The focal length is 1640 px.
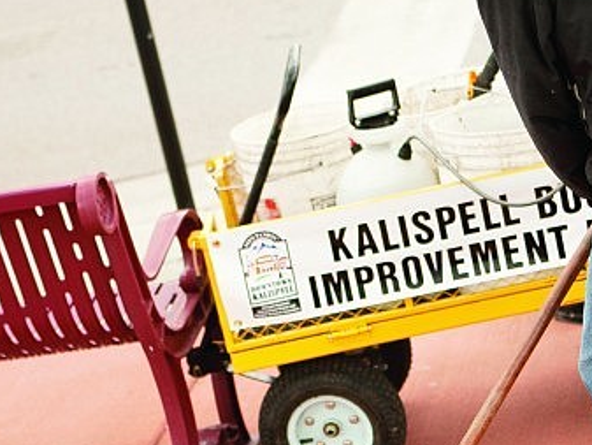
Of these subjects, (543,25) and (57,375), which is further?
(57,375)

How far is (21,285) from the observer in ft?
14.9

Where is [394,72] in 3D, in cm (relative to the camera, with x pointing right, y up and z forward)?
(50, 76, 831)

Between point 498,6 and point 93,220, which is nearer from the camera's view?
point 498,6

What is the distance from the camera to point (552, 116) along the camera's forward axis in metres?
3.30

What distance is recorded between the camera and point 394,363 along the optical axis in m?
4.94

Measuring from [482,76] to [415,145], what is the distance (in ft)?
1.10

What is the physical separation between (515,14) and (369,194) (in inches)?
52.3

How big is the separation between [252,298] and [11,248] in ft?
2.24

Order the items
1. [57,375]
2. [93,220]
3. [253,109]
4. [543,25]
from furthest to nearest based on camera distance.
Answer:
[253,109] → [57,375] → [93,220] → [543,25]

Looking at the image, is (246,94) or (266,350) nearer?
(266,350)

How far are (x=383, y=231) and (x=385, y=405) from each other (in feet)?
1.59

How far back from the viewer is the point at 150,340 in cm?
435

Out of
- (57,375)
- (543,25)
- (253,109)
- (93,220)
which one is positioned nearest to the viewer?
(543,25)

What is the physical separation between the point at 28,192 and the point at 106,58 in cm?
550

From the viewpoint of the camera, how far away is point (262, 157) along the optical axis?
4.42 metres

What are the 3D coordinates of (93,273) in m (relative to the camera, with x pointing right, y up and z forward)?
(-0.54, -0.14, 4.46)

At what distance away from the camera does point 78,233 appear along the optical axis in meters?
4.44

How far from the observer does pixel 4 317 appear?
4.56 meters

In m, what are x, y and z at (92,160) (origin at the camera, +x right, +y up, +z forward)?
(-1.01, 0.31, 8.22)

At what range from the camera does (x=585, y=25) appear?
10.2 feet

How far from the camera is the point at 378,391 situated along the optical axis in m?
4.40

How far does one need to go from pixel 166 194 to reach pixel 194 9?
310cm
